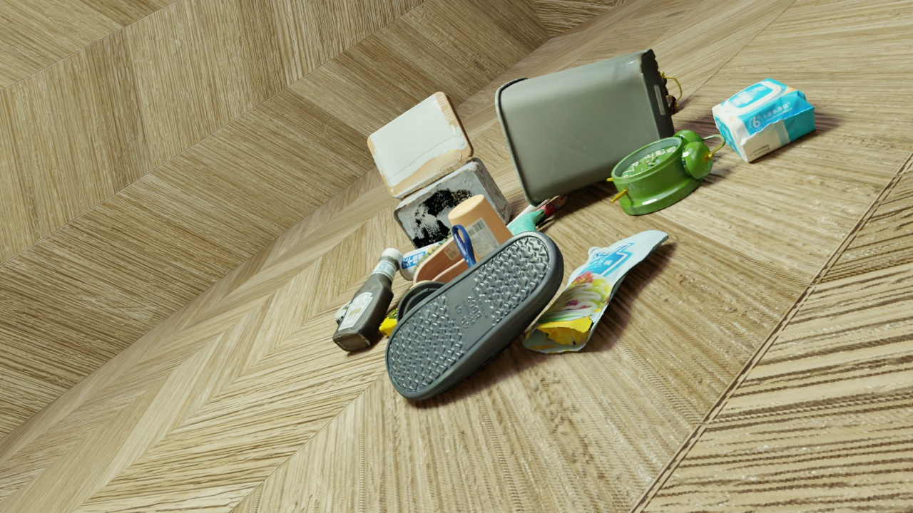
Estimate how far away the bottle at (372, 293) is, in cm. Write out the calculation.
Opposite edges: (388, 248), (347, 351)
Real size across the line of sight ~ 18.2 cm
Apparent size = sqrt((388 - 347)**2 + (351 - 248)**2) = 111 px
Focal length ~ 650 px
Distance = focal length * real size / apparent size = 650 * 18.2 / 111 = 106.6 cm
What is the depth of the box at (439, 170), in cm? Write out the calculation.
Opposite edges: (432, 94), (505, 222)
Real size across the line of sight ~ 26.3 cm
Apparent size = sqrt((505 - 432)**2 + (222 - 94)**2) = 147 px
Distance = focal length * real size / apparent size = 650 * 26.3 / 147 = 116.3 cm
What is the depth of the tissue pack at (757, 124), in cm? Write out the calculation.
Opposite edges: (723, 136), (804, 95)
Real size across the line of sight ~ 11.7 cm
Apparent size = sqrt((804 - 723)**2 + (136 - 95)**2) = 91 px
Distance = focal length * real size / apparent size = 650 * 11.7 / 91 = 83.6 cm
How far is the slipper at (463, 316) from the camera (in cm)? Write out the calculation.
Opposite edges: (389, 380), (560, 252)
Real size across the line of sight ~ 24.4 cm
Apparent size = sqrt((560 - 389)**2 + (380 - 252)**2) = 214 px
Distance = focal length * real size / apparent size = 650 * 24.4 / 214 = 74.1 cm
